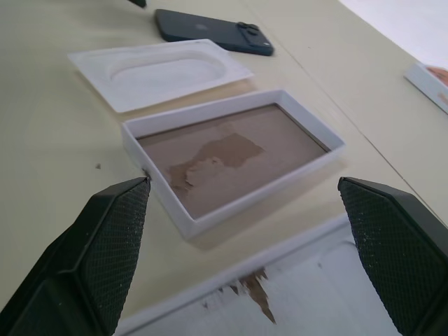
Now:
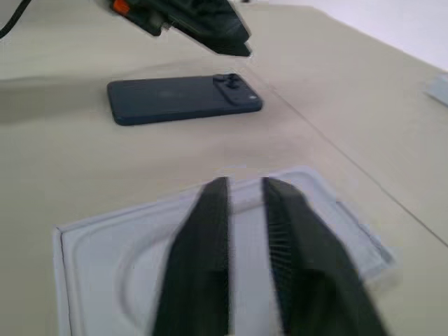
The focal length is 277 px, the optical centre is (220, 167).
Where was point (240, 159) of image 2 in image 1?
[251, 81]
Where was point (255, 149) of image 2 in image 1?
[262, 78]
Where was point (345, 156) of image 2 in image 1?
[329, 99]
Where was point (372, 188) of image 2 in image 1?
[343, 121]
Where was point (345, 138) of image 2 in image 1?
[332, 88]
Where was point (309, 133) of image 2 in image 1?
[305, 79]
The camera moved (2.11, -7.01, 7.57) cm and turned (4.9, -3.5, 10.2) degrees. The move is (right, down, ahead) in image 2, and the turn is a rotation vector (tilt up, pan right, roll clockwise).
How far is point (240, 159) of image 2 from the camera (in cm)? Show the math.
In image 1: (251, 81)
Lens distortion: small
Corrected for the turn = (251, 81) rotated by (-4.9, 3.5, -10.2) degrees = (254, 100)
Shift in y = 100 − 159 = -59 px
Pixels from centre = 100 − 167 = -67 px
Depth = (focal length × move down − pixels from centre × move ahead) / shift = (277 × (-7.01) − (-67) × 7.57) / (-59) = (-1941.77 − (-507.19)) / (-59) = -1434.58 / (-59) = 24.3 cm
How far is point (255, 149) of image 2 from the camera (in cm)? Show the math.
In image 1: (262, 78)
Lens distortion: small
Corrected for the turn = (262, 78) rotated by (-4.9, 3.5, -10.2) degrees = (264, 95)
Shift in y = 95 − 149 = -54 px
Pixels from centre = 95 − 167 = -72 px
Depth = (focal length × move down − pixels from centre × move ahead) / shift = (277 × (-7.01) − (-72) × 7.57) / (-54) = (-1941.77 − (-545.04)) / (-54) = -1396.73 / (-54) = 25.9 cm
